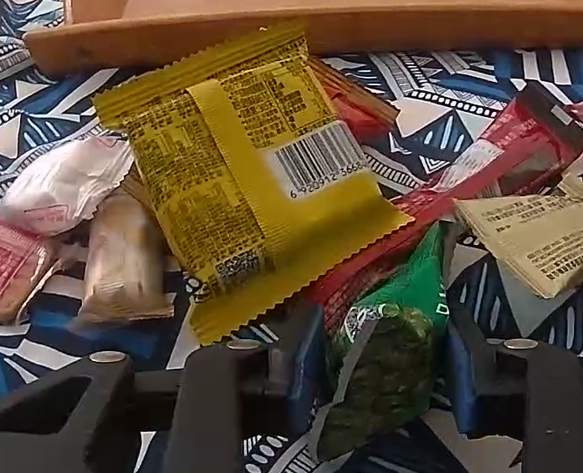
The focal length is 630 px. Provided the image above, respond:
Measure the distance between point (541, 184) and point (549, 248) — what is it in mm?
53

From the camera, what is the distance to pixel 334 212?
18.5cm

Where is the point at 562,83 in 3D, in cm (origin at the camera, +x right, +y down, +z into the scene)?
(13.7, -7.7, 29.0)

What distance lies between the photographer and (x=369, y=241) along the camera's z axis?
190mm

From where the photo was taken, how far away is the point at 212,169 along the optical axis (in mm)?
184

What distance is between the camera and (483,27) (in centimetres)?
31.0

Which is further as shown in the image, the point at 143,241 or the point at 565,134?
the point at 565,134

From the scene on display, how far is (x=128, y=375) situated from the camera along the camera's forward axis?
9.6 centimetres

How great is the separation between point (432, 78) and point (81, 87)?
177 millimetres

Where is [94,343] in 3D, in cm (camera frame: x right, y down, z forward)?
(-6.1, 3.3, 18.4)

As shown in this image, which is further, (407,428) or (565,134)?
(565,134)

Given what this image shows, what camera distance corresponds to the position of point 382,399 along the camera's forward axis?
0.439 feet

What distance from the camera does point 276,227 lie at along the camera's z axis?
0.18 meters

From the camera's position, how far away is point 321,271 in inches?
7.26

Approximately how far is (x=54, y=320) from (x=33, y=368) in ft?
0.07

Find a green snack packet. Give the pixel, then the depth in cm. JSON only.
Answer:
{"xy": [391, 350], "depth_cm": 12.7}

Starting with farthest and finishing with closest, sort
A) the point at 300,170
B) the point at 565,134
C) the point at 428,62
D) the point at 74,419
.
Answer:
the point at 428,62
the point at 565,134
the point at 300,170
the point at 74,419

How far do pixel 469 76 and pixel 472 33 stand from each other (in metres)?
0.04
